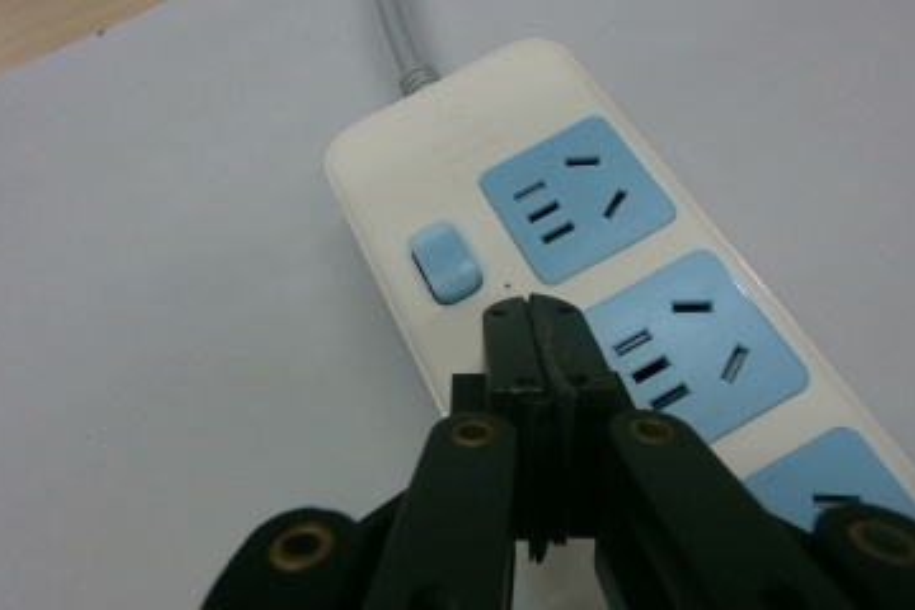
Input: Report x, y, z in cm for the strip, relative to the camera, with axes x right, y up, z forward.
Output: -1.3, 3.5, 13.5
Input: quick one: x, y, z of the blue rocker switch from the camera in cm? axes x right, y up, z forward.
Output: -0.9, 0.9, 12.2
